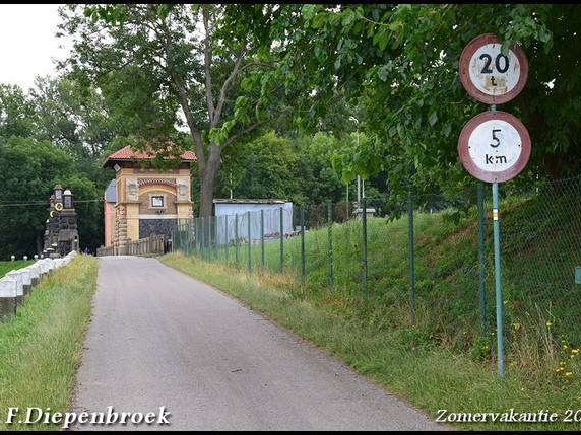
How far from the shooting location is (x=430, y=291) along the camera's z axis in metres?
11.6

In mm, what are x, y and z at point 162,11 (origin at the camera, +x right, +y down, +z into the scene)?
(-1896, -3043, 10430)

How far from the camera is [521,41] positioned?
795cm

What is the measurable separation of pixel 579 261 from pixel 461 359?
2820mm

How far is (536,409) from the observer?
6108 millimetres

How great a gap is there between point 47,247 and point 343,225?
113ft

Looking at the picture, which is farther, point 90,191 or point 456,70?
point 90,191

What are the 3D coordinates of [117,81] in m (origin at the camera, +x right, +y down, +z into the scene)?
(-7.99, -6.28, 32.63)

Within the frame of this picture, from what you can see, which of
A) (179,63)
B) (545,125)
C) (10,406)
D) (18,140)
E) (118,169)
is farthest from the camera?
(18,140)

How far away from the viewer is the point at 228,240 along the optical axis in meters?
24.3

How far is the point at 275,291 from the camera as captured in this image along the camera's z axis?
1503 centimetres

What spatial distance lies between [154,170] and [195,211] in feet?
64.2

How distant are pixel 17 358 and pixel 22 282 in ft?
22.0

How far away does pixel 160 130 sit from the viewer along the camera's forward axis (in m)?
35.2

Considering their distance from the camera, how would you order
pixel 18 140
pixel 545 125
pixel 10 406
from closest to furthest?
pixel 10 406 → pixel 545 125 → pixel 18 140

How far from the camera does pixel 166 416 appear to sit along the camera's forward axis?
646 cm

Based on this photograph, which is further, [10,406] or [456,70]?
[456,70]

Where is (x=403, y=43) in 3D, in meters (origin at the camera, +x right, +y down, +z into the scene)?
(1.36, -2.10, 8.50)

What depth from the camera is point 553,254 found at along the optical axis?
1023 cm

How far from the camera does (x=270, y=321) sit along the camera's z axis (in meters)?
12.2

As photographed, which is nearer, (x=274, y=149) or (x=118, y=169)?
(x=118, y=169)

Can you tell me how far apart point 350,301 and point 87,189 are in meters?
63.8

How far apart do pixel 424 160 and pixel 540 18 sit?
2456 mm
